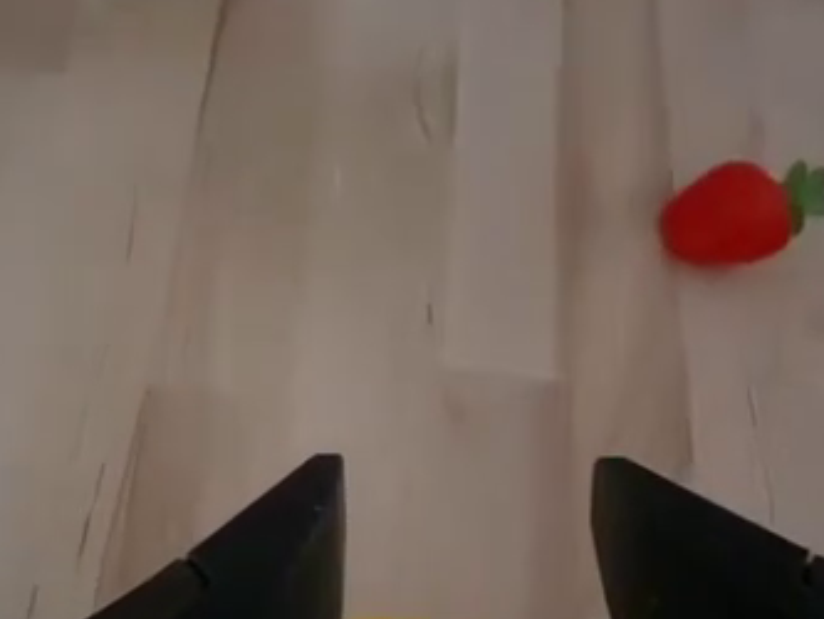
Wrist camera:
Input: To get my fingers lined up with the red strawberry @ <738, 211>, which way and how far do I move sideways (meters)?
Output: 0.11 meters to the right.
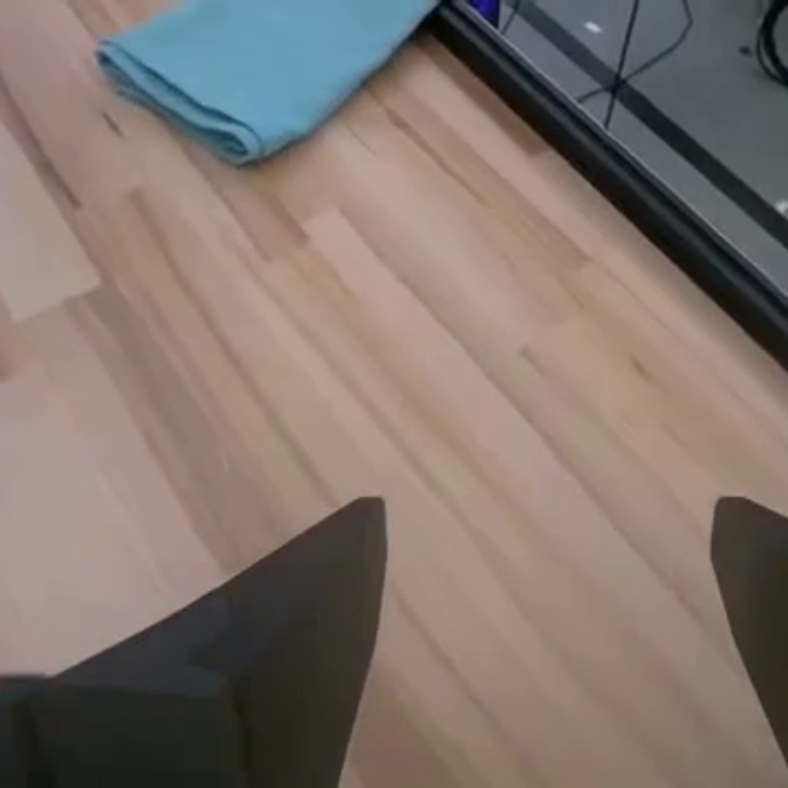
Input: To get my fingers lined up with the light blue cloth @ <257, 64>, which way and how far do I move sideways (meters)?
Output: 0.15 meters to the left.
